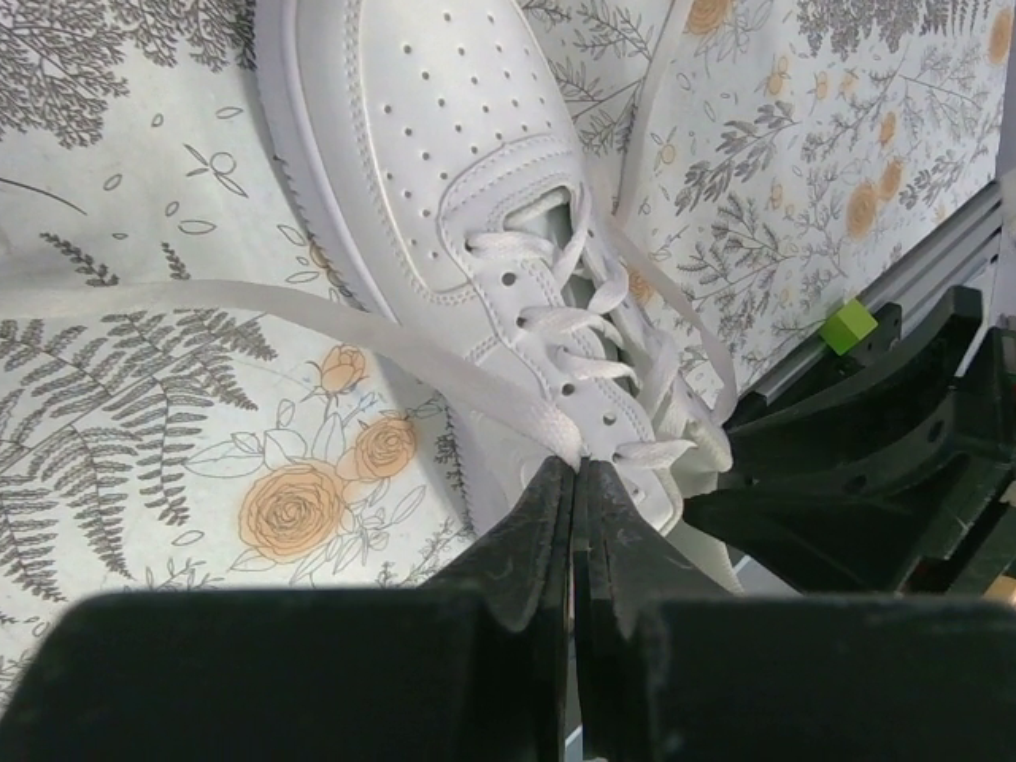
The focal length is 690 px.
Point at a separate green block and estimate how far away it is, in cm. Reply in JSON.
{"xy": [853, 324], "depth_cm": 47.9}
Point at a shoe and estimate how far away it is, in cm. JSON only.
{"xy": [418, 118], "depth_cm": 18.6}
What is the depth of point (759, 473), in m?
0.280
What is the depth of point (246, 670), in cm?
3.0
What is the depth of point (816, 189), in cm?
42.9
